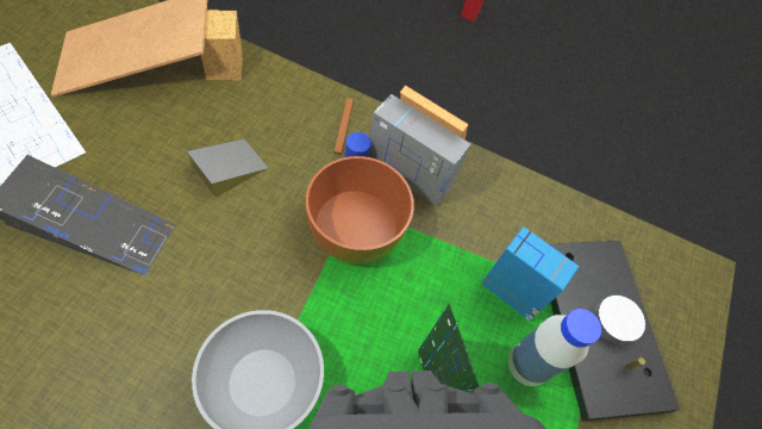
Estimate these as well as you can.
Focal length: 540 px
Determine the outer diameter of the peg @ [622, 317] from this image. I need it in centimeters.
5.0
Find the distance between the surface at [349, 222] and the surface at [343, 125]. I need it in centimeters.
13.9
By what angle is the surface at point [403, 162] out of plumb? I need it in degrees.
0
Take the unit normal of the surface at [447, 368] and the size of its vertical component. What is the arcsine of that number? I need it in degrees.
0
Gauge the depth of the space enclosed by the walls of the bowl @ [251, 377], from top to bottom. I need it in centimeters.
4.1
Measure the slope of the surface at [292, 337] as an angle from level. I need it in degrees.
59
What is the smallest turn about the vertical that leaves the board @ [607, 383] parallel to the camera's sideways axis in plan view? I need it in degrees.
84
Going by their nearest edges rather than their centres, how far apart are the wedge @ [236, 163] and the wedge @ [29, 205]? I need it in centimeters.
5.3
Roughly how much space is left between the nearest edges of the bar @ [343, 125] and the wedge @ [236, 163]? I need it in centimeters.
8.3
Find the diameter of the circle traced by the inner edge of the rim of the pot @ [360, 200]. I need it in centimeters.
11.0
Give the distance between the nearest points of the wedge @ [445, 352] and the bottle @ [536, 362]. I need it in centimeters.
3.8
